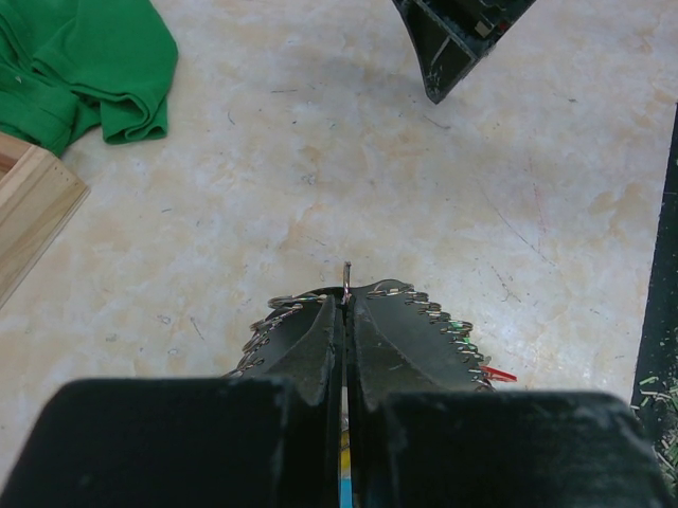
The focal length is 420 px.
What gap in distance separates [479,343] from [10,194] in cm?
33.6

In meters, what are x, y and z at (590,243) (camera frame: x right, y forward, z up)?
(0.185, 0.309, 0.008)

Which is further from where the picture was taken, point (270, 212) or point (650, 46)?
point (650, 46)

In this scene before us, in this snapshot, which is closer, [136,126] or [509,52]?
[136,126]

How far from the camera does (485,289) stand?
29.6cm

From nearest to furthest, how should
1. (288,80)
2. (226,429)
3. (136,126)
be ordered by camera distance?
(226,429), (136,126), (288,80)

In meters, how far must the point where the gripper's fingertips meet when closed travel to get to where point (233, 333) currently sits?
0.164

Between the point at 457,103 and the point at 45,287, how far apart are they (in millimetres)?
367

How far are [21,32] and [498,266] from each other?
0.450 meters

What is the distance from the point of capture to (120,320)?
294 millimetres

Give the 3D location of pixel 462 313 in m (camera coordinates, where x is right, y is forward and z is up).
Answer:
(0.083, 0.290, -0.041)

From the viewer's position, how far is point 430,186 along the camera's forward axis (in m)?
0.333

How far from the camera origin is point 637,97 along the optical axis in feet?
1.199

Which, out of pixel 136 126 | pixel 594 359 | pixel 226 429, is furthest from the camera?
pixel 136 126

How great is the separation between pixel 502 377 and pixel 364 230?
0.141 metres

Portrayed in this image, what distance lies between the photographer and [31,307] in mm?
300

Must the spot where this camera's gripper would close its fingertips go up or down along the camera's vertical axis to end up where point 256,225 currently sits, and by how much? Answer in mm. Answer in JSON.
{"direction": "up", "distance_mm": 42}

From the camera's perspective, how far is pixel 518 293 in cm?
29.5

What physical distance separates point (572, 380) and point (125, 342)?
30.4 centimetres

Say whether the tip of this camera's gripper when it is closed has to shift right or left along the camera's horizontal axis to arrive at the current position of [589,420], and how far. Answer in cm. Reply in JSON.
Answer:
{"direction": "right", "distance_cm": 1.8}

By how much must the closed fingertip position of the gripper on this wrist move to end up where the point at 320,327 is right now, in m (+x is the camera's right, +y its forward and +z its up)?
(-0.007, -0.037, -0.001)

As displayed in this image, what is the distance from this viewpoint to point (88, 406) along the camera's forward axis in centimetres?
3.3

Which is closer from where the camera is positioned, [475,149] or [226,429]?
[226,429]

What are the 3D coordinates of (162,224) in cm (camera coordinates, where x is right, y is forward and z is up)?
(-14.4, 32.6, 2.4)

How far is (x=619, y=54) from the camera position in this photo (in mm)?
388

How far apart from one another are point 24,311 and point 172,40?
27.5cm

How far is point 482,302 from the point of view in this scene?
0.960ft
